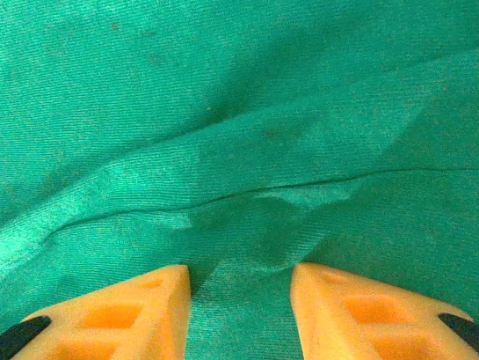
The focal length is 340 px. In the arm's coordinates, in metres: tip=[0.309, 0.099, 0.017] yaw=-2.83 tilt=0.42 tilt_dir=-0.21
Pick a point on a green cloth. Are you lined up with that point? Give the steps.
Green cloth: at (242, 108)
Going straight down, the gripper lands at: (245, 276)
Gap right in the picture ≈ -0.001 m
Gap up in the picture ≈ 0.046 m
Picture right, in the arm's axes = (cos(yaw), sin(yaw)) = (cos(-2.83), sin(-2.83)) = (-0.952, -0.307)
Picture up, in the arm's axes = (-sin(yaw), cos(yaw)) = (0.307, -0.952)
Move = gap right · picture right + gap up · picture up = -0.001 · (-0.952, -0.307) + 0.046 · (0.307, -0.952) = (0.015, -0.043) m
New position = tip + move = (0.309, 0.099) + (0.015, -0.043) = (0.324, 0.056) m
Distance to move = √(0.015² + (-0.043)²) = 0.046 m
Lined up (within 0.02 m)? 0.046 ≥ 0.02, so no
